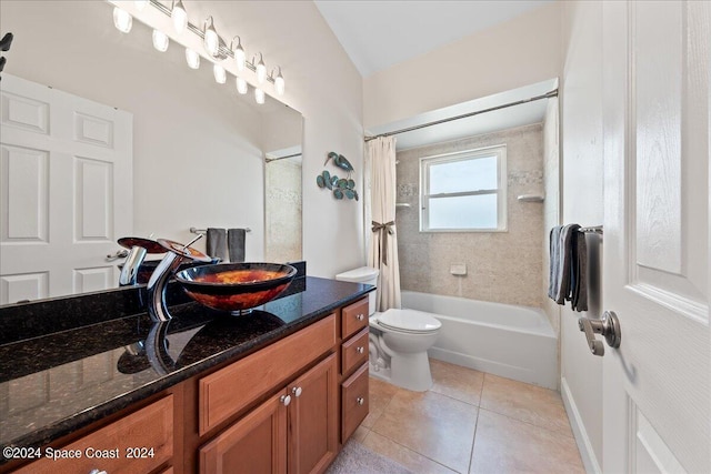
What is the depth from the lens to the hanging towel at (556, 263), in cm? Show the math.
Opposite edges: (556, 225), (551, 299)
Real span across the line of sight: about 38.7 cm
Span in the image = sqrt((556 - 551)^2 + (299 - 225)^2) = 74 px
Focal length: about 260 px
Depth = focal length * real span / span in the image = 260 * 38.7 / 74 = 136.0 cm
